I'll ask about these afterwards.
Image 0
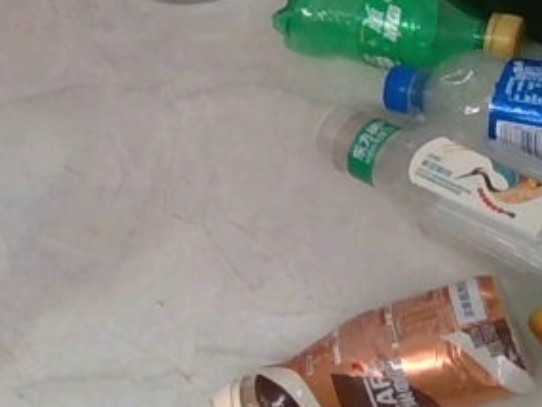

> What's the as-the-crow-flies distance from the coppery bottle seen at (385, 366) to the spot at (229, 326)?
approx. 12.4 cm
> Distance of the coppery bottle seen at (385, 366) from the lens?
approx. 37.9 cm
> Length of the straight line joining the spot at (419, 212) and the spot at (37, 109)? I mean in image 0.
approx. 34.9 cm
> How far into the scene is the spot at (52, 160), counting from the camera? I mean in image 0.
approx. 58.2 cm
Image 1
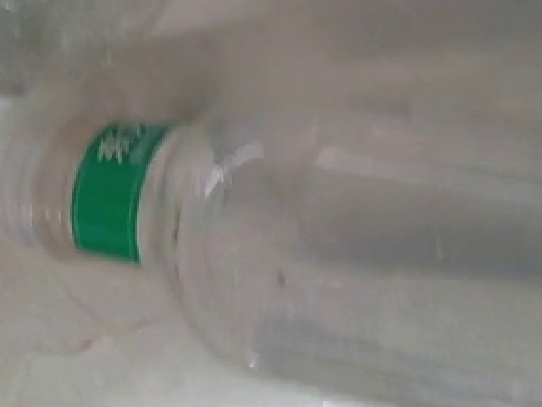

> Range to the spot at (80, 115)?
approx. 21.8 cm
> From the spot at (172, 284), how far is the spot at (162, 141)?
approx. 3.4 cm
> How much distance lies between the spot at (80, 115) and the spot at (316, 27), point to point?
approx. 7.5 cm
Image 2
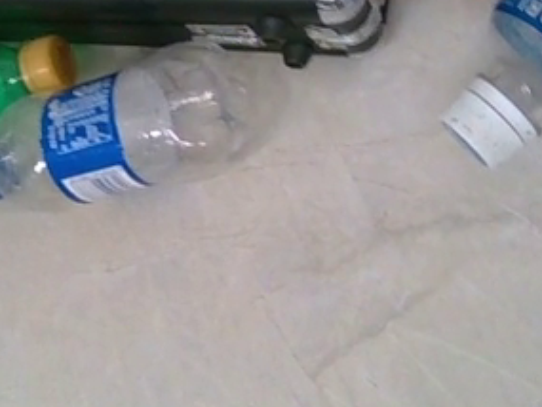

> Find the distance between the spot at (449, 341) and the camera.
approx. 31.7 cm
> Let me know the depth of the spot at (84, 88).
approx. 33.6 cm
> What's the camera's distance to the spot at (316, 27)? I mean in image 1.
approx. 19.4 cm
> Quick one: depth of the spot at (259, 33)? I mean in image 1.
approx. 19.8 cm
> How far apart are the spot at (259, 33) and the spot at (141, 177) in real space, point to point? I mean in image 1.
approx. 5.6 cm
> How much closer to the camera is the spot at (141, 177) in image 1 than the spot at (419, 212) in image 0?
25.2 cm
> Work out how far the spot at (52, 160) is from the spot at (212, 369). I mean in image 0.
approx. 22.6 cm
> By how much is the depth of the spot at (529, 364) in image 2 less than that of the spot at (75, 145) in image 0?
27.6 cm
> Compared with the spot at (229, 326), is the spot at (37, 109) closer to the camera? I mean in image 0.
no
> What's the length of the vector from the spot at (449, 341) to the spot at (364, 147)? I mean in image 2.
approx. 8.9 cm
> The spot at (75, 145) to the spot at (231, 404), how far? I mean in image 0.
approx. 26.3 cm
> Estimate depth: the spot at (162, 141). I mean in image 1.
approx. 17.3 cm
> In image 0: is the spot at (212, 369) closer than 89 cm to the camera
yes
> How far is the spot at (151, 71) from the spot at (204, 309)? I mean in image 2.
approx. 11.4 cm
